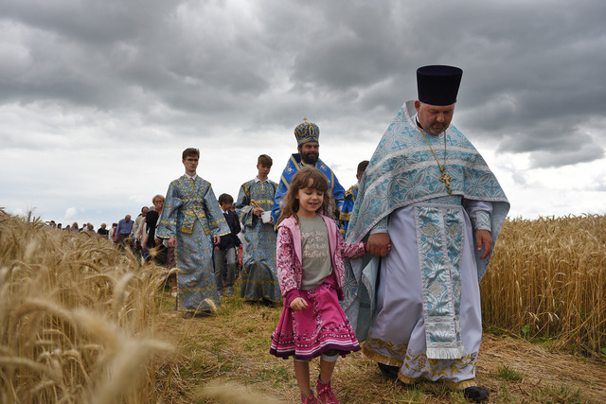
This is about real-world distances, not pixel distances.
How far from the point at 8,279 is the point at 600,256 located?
17.3 ft

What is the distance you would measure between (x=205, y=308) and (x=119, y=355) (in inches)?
241

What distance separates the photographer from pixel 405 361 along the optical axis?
3.39 metres

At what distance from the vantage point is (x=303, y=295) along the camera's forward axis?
3.09m

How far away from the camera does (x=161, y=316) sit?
11.9 ft

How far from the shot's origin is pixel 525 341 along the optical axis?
5043mm

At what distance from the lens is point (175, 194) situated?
6793mm

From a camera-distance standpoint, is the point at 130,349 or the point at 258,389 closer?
the point at 130,349

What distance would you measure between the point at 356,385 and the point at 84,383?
2087mm

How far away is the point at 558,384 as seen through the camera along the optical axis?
382 centimetres

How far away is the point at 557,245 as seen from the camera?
19.0ft

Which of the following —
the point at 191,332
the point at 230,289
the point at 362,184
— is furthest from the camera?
the point at 230,289

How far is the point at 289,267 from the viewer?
3.03 meters

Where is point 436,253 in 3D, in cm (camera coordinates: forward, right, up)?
(337, 94, -36)

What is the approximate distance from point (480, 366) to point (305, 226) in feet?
7.45

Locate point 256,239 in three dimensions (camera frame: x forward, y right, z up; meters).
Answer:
(7.82, -0.77, -0.62)

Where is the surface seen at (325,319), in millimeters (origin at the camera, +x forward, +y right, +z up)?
(2986, 140, -738)

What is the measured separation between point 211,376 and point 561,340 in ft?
11.5

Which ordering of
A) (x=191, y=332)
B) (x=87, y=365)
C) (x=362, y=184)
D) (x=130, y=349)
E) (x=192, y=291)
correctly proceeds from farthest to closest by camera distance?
(x=192, y=291), (x=191, y=332), (x=362, y=184), (x=87, y=365), (x=130, y=349)

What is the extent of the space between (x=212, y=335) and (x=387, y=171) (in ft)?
10.2

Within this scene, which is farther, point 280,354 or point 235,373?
point 235,373

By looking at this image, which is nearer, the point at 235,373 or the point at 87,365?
the point at 87,365

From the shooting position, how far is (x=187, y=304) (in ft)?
22.2
